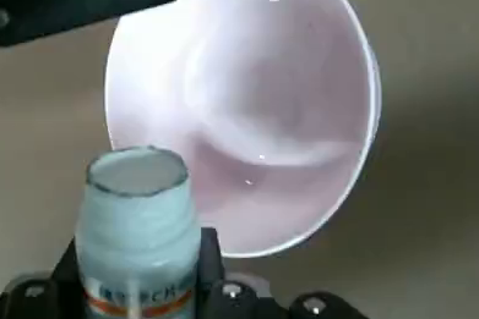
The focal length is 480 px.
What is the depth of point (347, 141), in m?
0.186
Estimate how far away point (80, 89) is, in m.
0.415
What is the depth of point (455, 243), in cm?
38.7
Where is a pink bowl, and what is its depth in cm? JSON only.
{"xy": [249, 76], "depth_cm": 22.4}
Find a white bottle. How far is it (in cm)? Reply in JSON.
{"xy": [137, 229], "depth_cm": 11.1}
